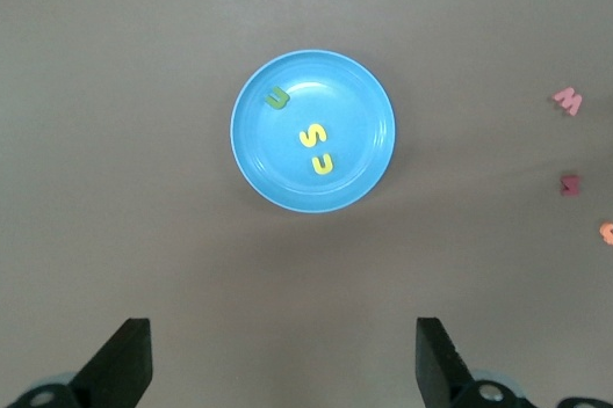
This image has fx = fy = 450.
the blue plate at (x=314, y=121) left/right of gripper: right
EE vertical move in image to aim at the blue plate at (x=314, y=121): up
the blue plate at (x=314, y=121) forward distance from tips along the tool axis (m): 0.399
